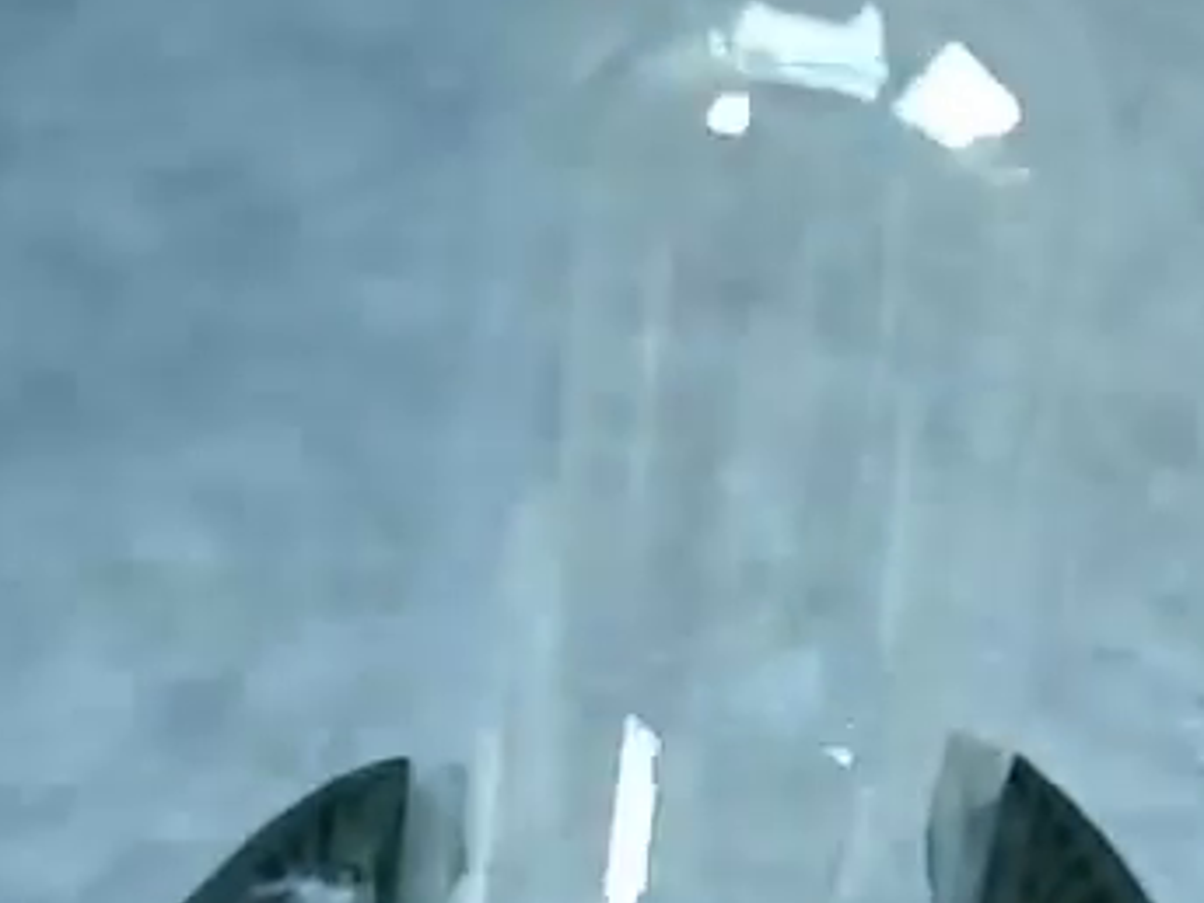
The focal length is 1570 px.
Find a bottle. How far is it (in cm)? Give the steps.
Position in the image: (813, 645)
Opposite edges: (540, 479), (1024, 553)
Size in the image = √((1024 − 540)² + (553 − 479)²) = 490 px
Real size ≈ 6.3 cm
Distance = focal length × real size ÷ size in the image = 1570 × 6.3 ÷ 490 = 20.2 cm
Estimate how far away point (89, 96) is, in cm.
17.7
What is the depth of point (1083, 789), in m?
0.213
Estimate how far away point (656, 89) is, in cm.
18.5
